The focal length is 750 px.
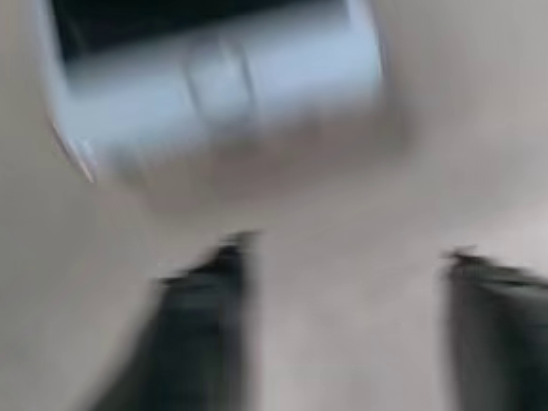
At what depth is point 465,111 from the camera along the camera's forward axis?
5.95 inches

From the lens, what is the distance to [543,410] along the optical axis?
0.064 metres

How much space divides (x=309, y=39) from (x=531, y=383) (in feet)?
0.257

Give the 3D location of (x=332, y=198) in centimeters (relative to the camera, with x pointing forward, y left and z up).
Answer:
(14.3, -1.1, 0.1)

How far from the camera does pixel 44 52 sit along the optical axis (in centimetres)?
12.9

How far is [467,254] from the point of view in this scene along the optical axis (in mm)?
143

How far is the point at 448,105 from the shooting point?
15.1cm

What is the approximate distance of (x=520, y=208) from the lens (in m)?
0.146

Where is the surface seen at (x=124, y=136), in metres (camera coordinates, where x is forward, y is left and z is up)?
(0.124, 0.025, 0.011)

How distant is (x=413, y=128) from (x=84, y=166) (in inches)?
2.56

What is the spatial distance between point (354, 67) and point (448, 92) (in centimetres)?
3.2

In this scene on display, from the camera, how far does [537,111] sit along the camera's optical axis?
0.496 feet

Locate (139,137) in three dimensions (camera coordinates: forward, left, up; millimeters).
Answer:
(125, 22, 11)

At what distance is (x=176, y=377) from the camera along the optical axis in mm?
68

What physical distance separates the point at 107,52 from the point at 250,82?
0.082 feet

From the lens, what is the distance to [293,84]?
5.00 inches
